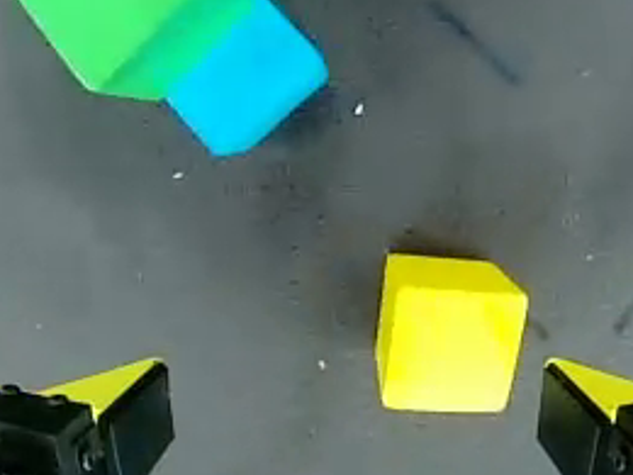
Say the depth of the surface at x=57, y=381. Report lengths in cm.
15.1
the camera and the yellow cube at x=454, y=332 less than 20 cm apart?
yes
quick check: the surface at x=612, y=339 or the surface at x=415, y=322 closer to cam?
surface at x=415, y=322
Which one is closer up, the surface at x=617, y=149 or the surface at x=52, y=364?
surface at x=617, y=149
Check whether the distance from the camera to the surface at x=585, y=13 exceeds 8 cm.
yes
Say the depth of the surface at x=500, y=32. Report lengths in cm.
12.1
